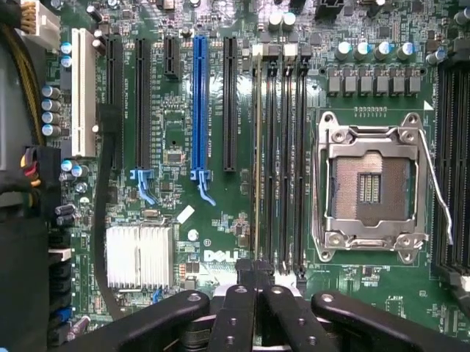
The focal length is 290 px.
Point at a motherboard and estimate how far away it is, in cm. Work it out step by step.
Position in the image: (280, 130)
Endpoints: (62, 170), (442, 170)
Size in the image = 442 - 62 = 380 px
Actual size: about 26.0 cm
Depth = focal length * actual size / size in the image = 290 * 26.0 / 380 = 19.8 cm
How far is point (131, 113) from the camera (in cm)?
20.6
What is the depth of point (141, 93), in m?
0.200
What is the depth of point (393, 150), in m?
0.191
